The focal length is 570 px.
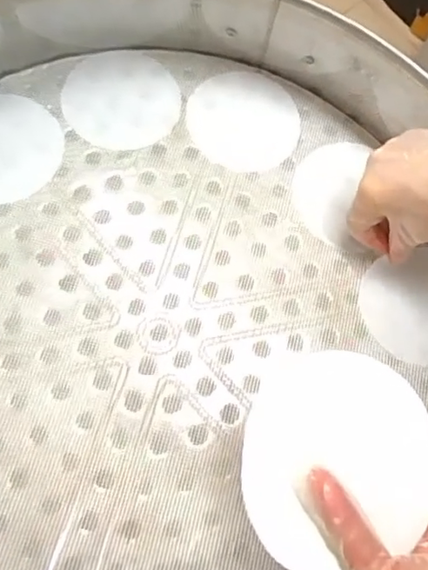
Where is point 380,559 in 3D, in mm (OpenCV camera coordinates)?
(76, 124, 267)

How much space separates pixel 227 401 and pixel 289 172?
194 mm

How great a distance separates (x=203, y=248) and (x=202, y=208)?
0.035 m

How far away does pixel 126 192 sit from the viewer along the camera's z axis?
456 millimetres

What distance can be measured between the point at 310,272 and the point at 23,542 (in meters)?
0.266

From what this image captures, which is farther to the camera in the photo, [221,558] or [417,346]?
[417,346]

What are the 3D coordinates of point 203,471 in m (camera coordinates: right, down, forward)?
(-0.006, 0.124, 0.396)

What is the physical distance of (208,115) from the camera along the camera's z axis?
1.576ft

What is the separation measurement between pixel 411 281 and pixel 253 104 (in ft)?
0.661

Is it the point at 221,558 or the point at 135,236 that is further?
the point at 135,236

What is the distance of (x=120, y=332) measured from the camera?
420 mm

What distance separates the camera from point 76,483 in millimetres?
387

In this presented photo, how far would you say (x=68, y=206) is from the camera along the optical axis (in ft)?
1.455

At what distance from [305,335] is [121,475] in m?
0.162

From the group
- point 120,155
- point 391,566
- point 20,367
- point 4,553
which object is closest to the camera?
point 391,566

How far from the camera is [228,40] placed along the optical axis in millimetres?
481

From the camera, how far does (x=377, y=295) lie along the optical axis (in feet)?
1.464

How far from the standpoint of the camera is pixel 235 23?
453 mm

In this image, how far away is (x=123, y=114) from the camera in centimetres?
47.3

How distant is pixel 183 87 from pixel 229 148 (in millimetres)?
69

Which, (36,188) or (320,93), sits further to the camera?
(320,93)

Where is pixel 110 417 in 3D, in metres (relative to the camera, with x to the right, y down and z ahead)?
(-0.070, 0.090, 0.403)

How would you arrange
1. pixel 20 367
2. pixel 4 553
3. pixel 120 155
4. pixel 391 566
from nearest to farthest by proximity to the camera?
1. pixel 391 566
2. pixel 4 553
3. pixel 20 367
4. pixel 120 155
